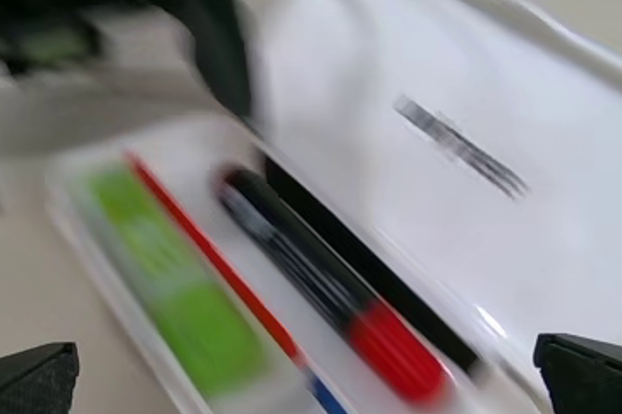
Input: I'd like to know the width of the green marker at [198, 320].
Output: 2.7 centimeters.
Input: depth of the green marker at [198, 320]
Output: 22.9 centimeters.
